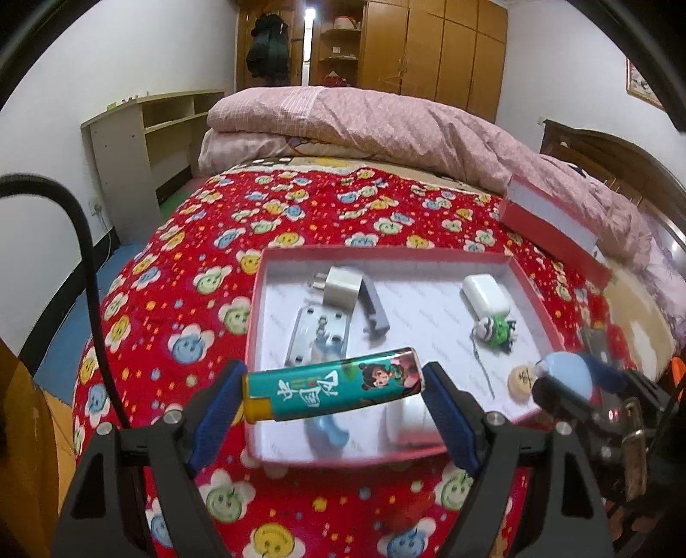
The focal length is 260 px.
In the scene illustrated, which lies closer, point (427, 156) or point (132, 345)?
point (132, 345)

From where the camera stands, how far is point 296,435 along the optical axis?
15.7 centimetres

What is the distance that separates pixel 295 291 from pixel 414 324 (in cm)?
11.0

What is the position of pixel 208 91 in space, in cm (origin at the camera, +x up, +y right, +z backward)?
(128.7, -78.6, -116.4)

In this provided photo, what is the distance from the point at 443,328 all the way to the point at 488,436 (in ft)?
0.549

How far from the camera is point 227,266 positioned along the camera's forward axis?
246mm

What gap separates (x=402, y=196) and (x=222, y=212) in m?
0.309

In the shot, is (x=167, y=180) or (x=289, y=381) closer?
(x=289, y=381)

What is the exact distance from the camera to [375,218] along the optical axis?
0.335 meters

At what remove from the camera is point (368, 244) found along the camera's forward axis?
0.983ft

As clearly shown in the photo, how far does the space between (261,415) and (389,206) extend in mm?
356

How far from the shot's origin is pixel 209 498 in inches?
4.72

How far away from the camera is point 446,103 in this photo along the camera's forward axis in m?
2.093

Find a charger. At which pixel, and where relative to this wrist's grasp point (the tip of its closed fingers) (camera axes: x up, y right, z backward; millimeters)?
[341,286], offset (41, 8, -83)

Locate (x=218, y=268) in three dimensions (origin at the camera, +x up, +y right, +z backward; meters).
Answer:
(0.026, -0.116, -0.251)

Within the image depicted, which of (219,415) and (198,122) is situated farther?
(198,122)

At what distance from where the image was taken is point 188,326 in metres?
0.202

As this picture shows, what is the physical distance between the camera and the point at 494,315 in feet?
0.708
